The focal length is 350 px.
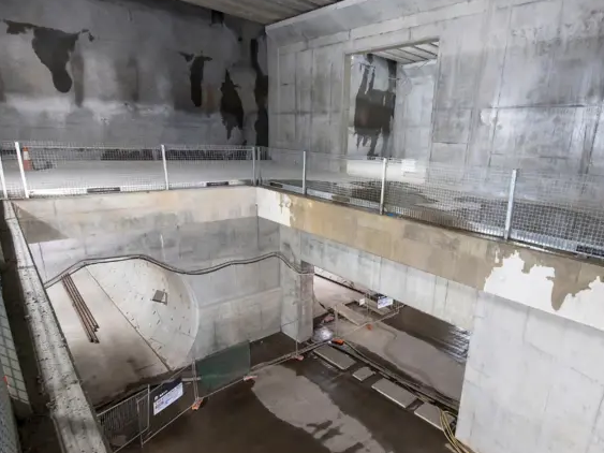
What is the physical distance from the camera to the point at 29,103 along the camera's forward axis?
9.00 metres

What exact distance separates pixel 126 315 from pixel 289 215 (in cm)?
789

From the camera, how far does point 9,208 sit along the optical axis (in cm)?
558

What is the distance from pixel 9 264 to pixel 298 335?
758cm

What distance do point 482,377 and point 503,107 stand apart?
15.9 feet

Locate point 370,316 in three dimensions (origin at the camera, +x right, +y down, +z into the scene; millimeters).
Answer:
(2263, 2892, 11455)

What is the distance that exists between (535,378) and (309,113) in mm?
8677

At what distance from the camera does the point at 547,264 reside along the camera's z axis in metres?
3.63

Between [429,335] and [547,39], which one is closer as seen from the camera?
[547,39]

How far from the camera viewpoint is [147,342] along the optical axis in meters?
10.4

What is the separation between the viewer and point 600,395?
14.5 ft

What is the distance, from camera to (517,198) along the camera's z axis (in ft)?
14.4

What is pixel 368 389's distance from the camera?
27.5 ft

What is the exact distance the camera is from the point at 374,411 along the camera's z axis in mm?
7692

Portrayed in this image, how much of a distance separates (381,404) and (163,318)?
6.31 meters

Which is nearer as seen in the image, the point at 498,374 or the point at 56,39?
the point at 498,374

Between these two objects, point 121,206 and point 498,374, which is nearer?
point 498,374

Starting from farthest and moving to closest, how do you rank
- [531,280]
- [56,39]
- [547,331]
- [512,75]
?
1. [56,39]
2. [512,75]
3. [547,331]
4. [531,280]

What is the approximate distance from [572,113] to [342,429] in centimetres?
721

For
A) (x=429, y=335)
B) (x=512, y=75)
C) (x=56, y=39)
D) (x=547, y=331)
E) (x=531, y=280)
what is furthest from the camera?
(x=429, y=335)

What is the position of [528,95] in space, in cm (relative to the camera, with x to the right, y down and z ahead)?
(405, -234, 592)

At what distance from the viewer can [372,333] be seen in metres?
10.7

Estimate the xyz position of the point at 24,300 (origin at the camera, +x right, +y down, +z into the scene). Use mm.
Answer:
(-1870, 493, 2600)
